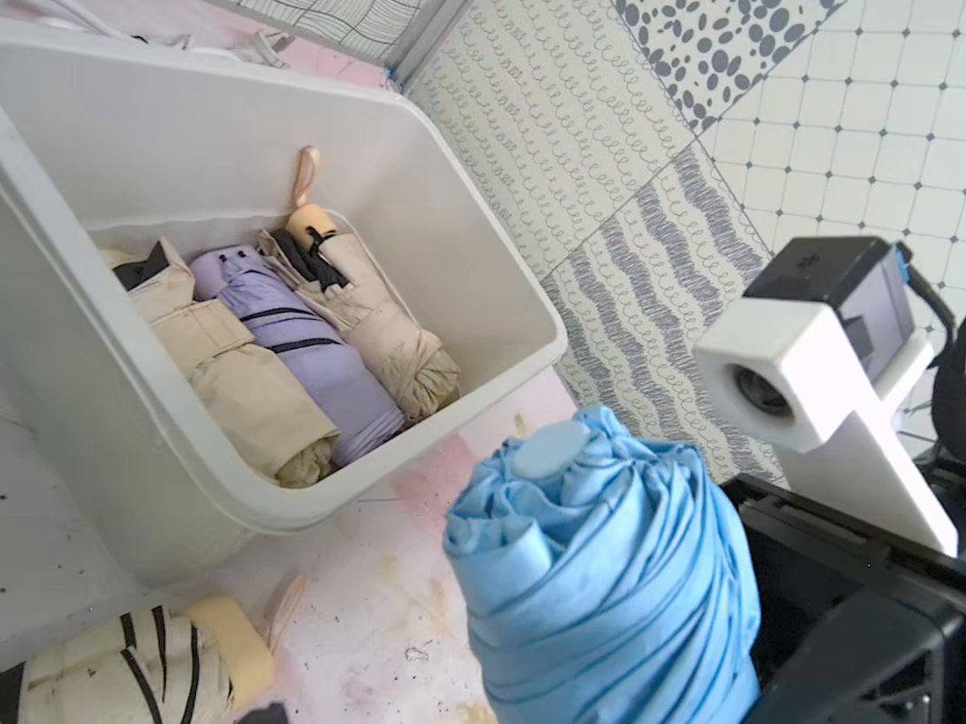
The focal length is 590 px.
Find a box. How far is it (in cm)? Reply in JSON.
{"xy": [167, 141], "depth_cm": 30.5}
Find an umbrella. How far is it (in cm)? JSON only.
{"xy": [604, 625], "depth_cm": 11.4}
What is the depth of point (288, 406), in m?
0.34
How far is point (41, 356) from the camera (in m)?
0.25
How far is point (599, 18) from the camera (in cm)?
68.6
